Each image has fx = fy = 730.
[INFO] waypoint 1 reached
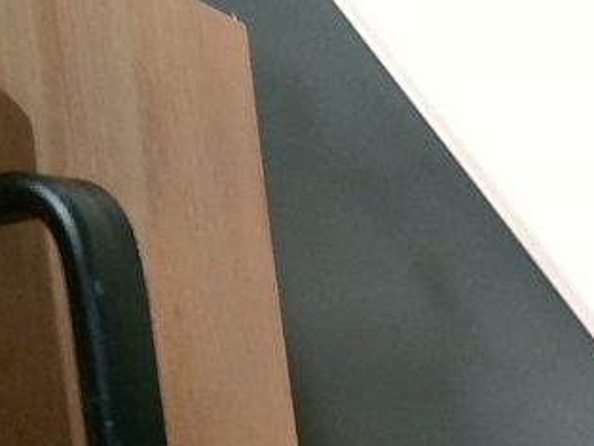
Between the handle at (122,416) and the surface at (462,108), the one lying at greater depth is the surface at (462,108).
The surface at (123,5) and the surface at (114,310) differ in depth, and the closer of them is the surface at (114,310).
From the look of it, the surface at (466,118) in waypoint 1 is 37.3 centimeters from the camera.
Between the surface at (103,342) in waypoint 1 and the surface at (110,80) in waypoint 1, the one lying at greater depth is the surface at (110,80) in waypoint 1.
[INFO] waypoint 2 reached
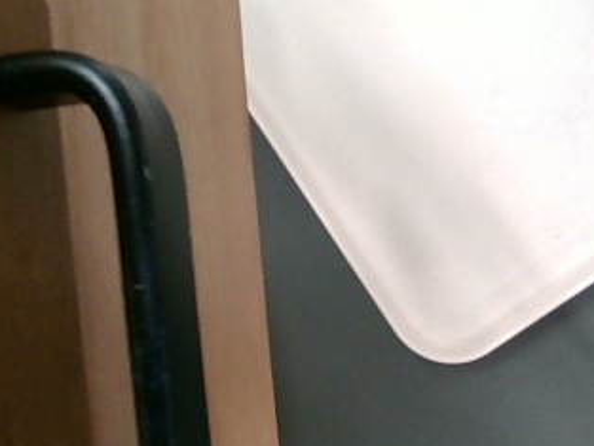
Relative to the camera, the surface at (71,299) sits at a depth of 16.7 centimeters.
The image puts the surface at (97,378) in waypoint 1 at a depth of 12.1 centimeters.
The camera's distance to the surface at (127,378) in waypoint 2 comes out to 17.9 centimeters.
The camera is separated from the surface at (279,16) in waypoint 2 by 40.7 centimeters.
